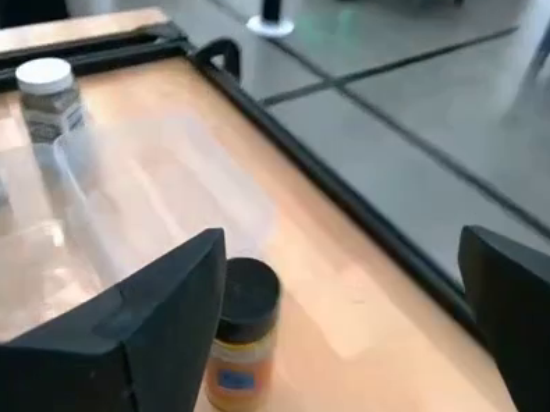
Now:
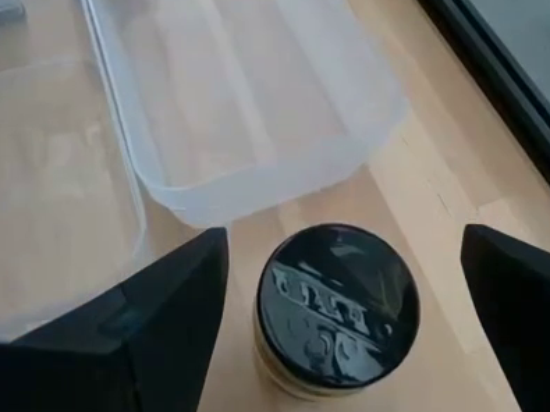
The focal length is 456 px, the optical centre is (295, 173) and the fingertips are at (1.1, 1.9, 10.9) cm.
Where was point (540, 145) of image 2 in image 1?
[374, 231]
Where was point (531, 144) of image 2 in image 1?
[368, 231]
